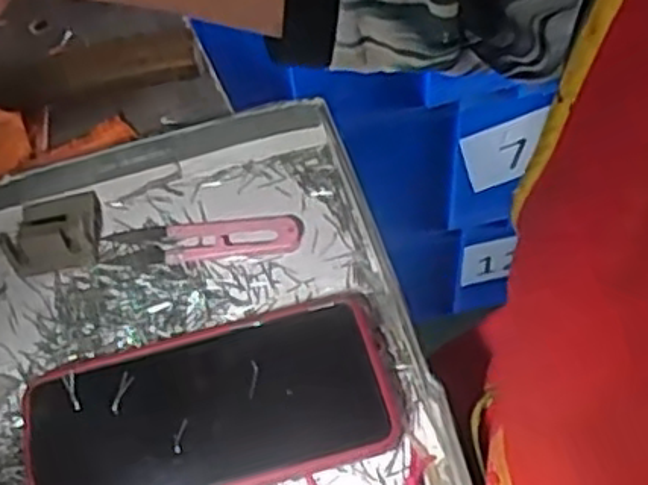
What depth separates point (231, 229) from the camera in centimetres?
44.2

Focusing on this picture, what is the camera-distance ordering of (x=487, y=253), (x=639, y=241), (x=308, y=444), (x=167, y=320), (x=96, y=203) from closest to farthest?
1. (x=639, y=241)
2. (x=308, y=444)
3. (x=167, y=320)
4. (x=96, y=203)
5. (x=487, y=253)

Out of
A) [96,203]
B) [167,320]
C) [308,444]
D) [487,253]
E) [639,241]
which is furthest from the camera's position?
[487,253]

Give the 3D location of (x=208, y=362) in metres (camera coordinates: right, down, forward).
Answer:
(-0.053, 0.055, 0.384)

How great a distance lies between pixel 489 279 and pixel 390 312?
724mm

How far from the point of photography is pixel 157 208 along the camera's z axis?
0.456 metres

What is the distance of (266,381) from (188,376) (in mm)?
36

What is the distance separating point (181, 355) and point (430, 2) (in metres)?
0.190

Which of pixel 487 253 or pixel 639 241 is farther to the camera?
pixel 487 253

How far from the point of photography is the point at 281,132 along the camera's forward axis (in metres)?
0.461

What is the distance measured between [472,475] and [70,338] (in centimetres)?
20.4

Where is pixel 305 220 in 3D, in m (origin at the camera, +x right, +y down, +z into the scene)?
(-0.010, -0.012, 0.448)

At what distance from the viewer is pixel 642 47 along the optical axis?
0.220 metres

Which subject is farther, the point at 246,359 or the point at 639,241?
the point at 246,359

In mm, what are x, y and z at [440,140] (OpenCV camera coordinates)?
(113, -99, 821)

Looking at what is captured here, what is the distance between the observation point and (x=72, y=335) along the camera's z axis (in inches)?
16.40

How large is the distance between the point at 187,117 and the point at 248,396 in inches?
7.55

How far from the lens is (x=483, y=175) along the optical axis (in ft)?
2.893

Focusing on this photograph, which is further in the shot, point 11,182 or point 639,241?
point 11,182

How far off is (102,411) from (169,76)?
0.210m

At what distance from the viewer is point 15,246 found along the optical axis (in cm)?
42.3

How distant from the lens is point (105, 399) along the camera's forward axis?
1.237 feet

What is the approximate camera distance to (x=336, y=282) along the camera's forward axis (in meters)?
0.427
